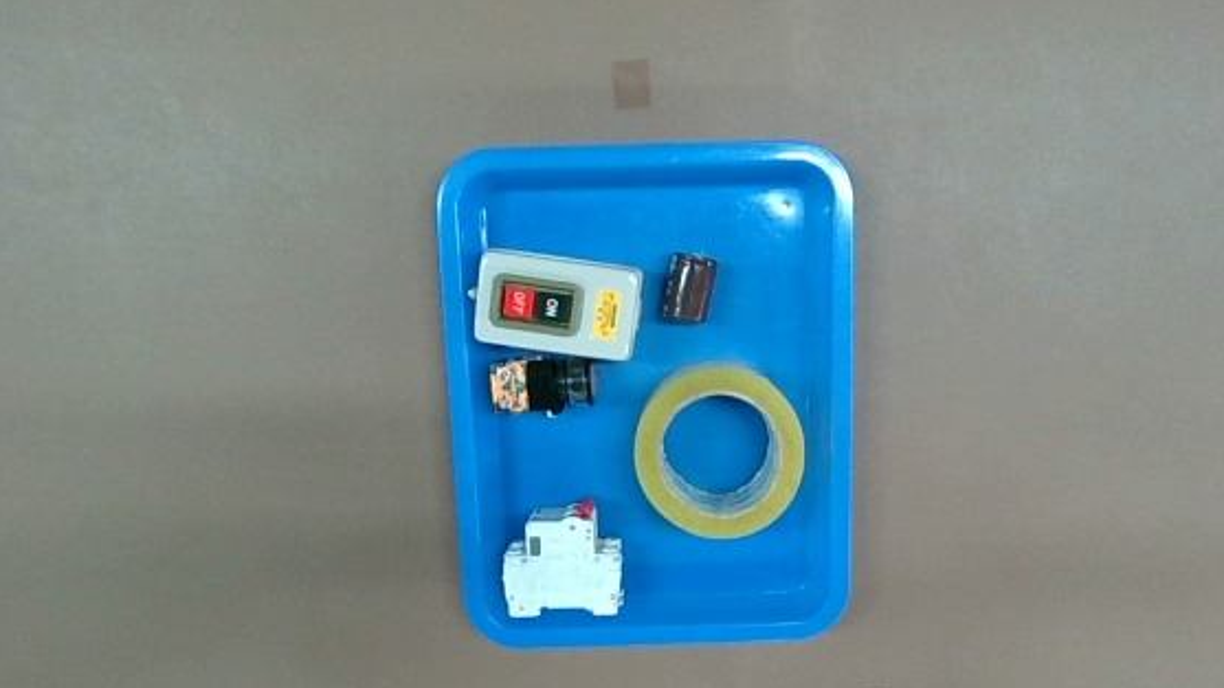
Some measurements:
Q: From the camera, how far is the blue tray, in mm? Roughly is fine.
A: 561 mm
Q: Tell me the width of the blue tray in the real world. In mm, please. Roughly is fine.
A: 261 mm
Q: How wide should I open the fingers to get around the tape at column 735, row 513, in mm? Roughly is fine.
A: 107 mm
